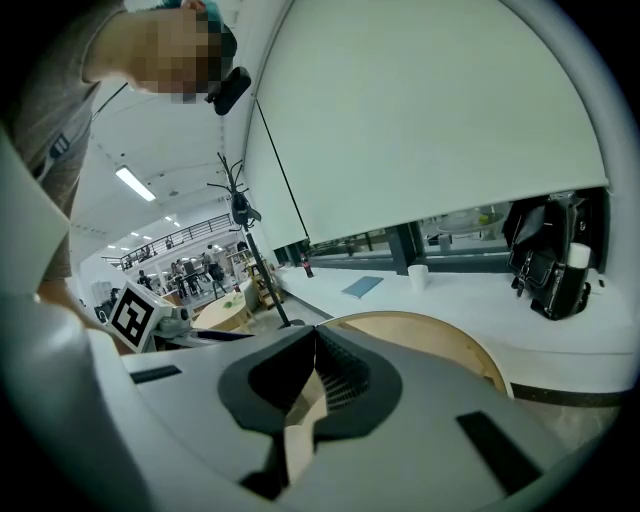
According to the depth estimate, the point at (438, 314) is 0.42 meters from the camera.
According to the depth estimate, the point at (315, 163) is 0.94 meters from the camera.
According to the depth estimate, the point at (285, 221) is 1.78 meters from the camera.
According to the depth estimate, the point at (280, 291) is 2.47 meters from the camera.
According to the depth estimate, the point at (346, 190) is 0.83 meters from the camera.
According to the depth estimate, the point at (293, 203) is 1.43 meters from the camera.
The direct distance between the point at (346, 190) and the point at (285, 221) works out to 1.10 meters.
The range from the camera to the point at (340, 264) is 1.35 meters.
